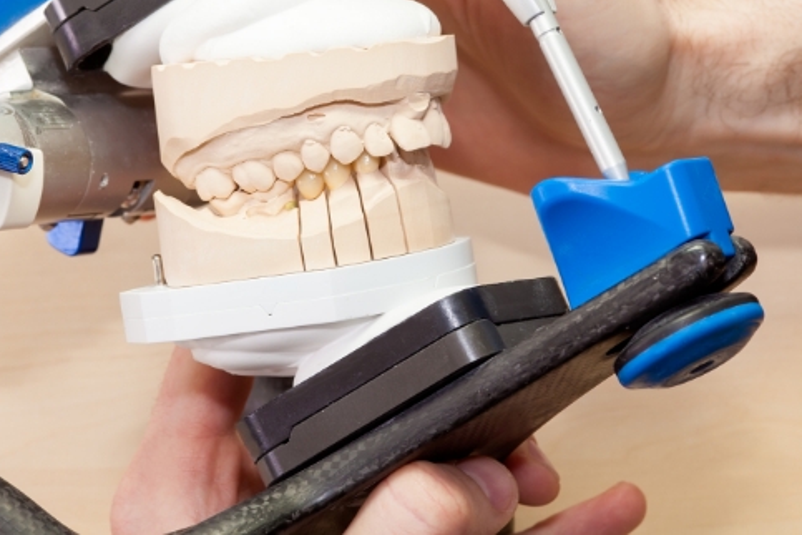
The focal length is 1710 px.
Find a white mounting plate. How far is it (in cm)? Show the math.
Location: (293, 298)
Edges: (123, 321), (475, 271)
Size in the image = √((475 - 123)² + (321 - 271)²) = 356 px
True size ≈ 7.1 cm
Depth = focal length × true size / size in the image = 1710 × 7.1 / 356 = 34.1 cm
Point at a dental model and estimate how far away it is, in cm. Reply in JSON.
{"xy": [299, 138], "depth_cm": 34.0}
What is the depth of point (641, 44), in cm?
44.5
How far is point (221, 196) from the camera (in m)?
0.348
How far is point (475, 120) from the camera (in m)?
0.519
